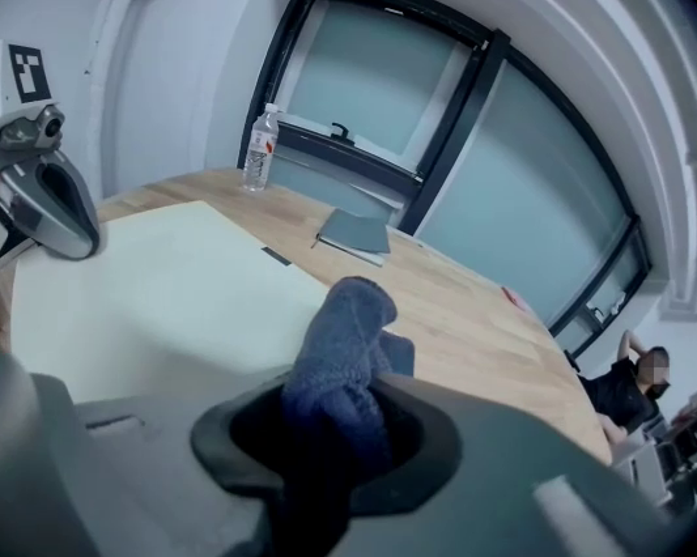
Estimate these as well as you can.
Question: Now determine: the cloth or the point at x=457, y=230, which is farther from the camera? Don't guess: give missing if it isn't shown.
Answer: point at x=457, y=230

